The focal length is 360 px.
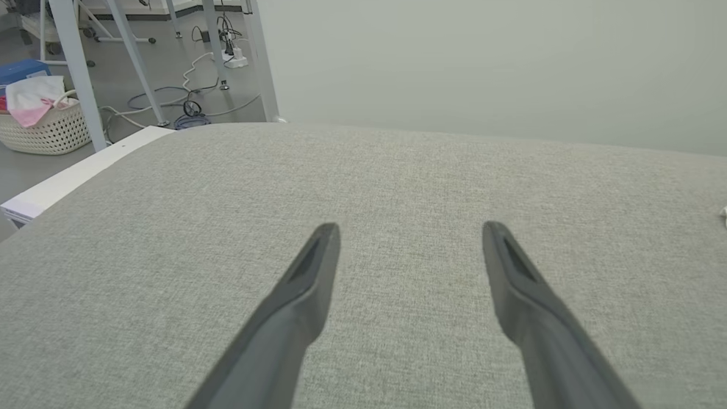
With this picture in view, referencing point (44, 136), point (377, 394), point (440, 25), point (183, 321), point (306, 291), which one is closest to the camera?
point (306, 291)

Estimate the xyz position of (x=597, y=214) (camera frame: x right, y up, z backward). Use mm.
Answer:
(169, -7, -244)

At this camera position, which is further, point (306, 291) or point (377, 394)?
point (377, 394)

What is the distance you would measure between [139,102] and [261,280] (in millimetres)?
1529

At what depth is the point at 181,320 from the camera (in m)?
0.20

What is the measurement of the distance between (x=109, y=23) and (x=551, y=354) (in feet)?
10.05

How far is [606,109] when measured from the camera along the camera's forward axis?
1.755ft

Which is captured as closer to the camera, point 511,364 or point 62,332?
point 511,364

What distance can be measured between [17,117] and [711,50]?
1.57m

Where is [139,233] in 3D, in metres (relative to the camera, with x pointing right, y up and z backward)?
(-0.160, -0.021, -0.267)

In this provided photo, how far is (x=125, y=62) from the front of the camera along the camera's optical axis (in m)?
1.90

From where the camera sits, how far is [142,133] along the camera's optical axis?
84.6 centimetres

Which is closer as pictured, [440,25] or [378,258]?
[378,258]

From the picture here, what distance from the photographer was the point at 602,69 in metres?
0.50

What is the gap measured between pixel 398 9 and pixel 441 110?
0.562 ft

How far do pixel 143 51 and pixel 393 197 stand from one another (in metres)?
2.35

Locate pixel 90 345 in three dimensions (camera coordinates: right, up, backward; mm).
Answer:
(-144, -75, -194)

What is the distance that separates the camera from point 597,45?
48.7 cm

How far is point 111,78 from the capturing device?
169.9 cm

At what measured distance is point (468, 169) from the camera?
0.30 metres

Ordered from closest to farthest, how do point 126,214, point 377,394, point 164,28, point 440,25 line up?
point 377,394 < point 126,214 < point 440,25 < point 164,28

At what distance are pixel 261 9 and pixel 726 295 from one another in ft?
2.14

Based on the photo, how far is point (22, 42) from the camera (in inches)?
80.07
